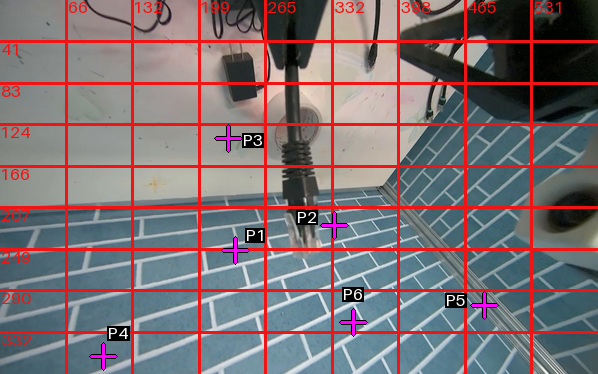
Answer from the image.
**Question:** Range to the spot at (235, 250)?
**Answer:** 40.2 cm

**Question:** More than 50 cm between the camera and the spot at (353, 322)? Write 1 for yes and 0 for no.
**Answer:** 0

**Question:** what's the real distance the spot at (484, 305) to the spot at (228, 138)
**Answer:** 70.7 cm

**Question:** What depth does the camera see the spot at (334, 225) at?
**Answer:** 55.3 cm

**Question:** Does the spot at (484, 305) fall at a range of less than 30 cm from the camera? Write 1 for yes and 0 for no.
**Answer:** 0

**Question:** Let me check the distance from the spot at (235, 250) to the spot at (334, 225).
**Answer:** 26.4 cm

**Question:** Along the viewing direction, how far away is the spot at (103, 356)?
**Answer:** 24.3 cm

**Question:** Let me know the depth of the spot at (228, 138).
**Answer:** 35.8 cm

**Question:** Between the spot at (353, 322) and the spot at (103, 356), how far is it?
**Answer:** 36.0 cm

